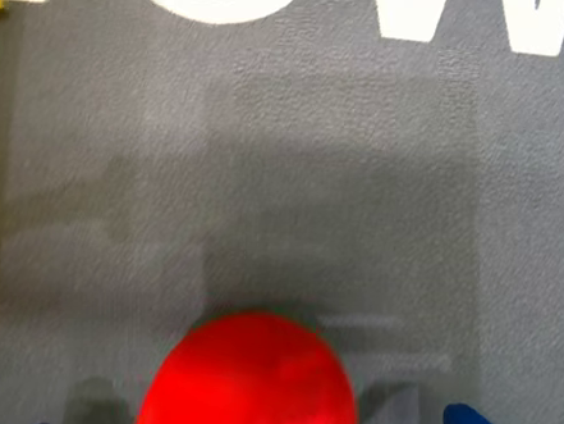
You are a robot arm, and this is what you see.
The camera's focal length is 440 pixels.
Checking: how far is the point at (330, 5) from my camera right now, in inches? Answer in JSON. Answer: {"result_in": 4.5}
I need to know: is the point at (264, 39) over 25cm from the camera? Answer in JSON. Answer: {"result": false}
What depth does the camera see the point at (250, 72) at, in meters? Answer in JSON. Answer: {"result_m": 0.117}
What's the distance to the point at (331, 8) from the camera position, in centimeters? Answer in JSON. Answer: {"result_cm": 11.5}
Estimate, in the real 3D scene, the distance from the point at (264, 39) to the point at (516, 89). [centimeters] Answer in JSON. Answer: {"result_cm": 6.8}
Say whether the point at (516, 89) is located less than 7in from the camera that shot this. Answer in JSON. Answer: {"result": true}
